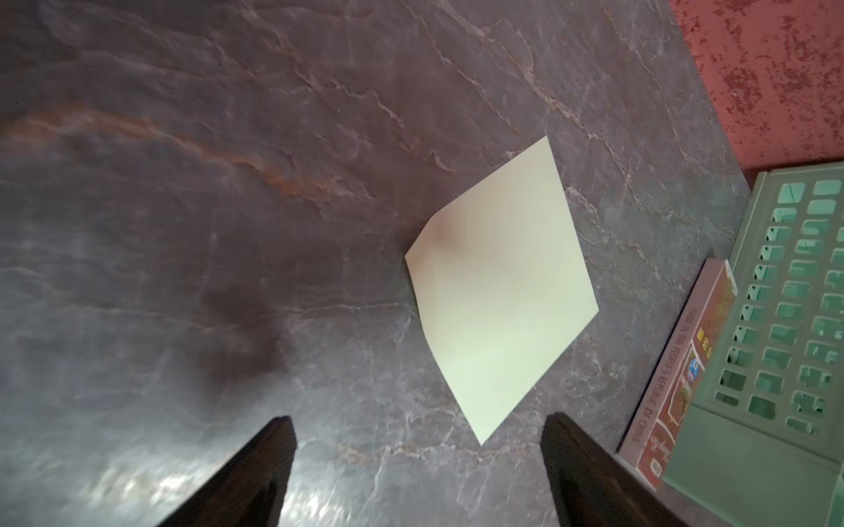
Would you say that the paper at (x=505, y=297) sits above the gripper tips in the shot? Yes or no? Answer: yes
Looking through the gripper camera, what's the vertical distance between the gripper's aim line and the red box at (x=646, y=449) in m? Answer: down 0.133 m
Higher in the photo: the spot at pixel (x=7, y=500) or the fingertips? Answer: the fingertips
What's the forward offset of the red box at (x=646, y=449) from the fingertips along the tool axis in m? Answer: 0.078 m
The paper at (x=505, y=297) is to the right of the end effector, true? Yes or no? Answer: yes
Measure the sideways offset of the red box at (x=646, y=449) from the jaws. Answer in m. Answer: right 0.173 m
